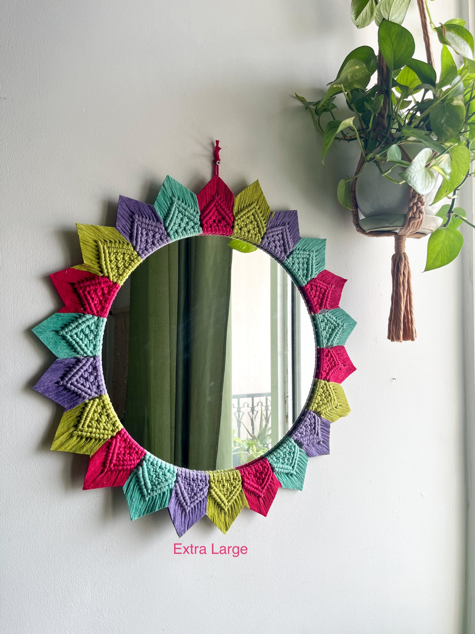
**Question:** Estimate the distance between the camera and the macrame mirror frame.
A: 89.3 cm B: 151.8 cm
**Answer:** A: 89.3 cm

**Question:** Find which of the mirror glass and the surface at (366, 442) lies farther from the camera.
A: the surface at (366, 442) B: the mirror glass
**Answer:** A: the surface at (366, 442)

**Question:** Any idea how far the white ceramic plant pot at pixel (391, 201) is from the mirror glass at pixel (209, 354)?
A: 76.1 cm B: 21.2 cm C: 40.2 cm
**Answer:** C: 40.2 cm

